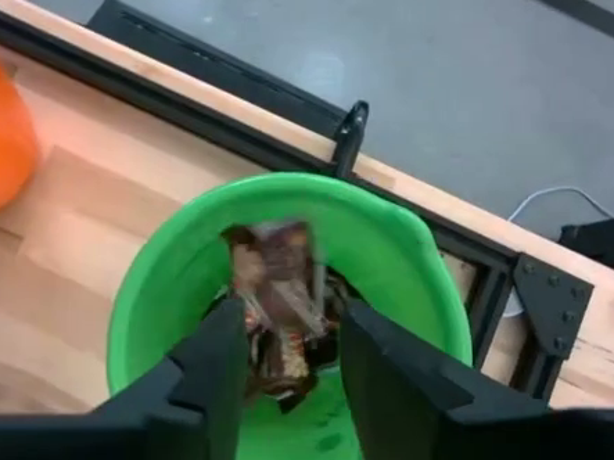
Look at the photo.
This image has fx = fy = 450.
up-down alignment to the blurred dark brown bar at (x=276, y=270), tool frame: down by 6 centimetres
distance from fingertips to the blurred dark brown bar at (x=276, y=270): 17 centimetres
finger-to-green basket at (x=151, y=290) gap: 13 centimetres
